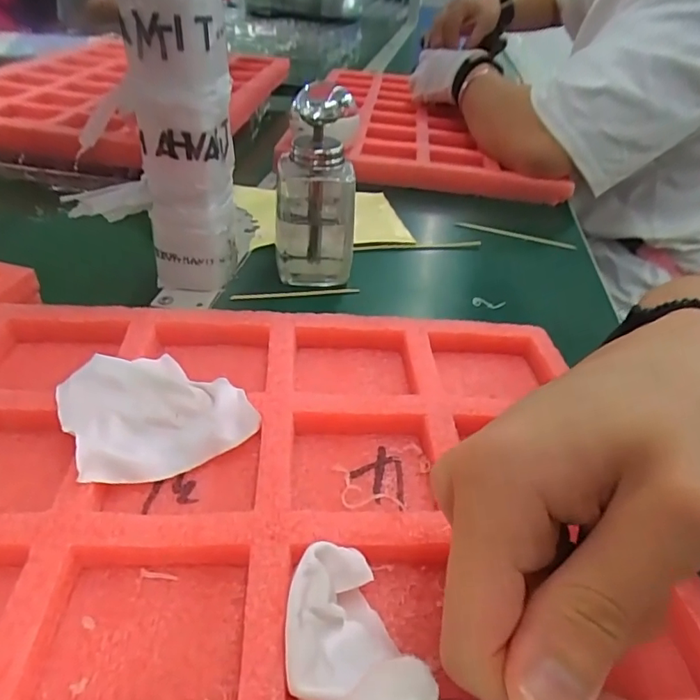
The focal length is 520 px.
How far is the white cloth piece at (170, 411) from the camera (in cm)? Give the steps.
Edges: (58, 419), (260, 419)
Real span ≈ 9.8 cm
Span in the image = 260 - 58 = 202 px
Distance from the camera = focal length · real span / span in the image = 520 · 9.8 / 202 = 25.2 cm
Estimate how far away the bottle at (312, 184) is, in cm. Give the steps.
Edges: (321, 82), (310, 286)
Real span ≈ 15.5 cm
Span in the image = √((321 - 310)² + (286 - 82)²) = 204 px
Distance from the camera = focal length · real span / span in the image = 520 · 15.5 / 204 = 39.5 cm
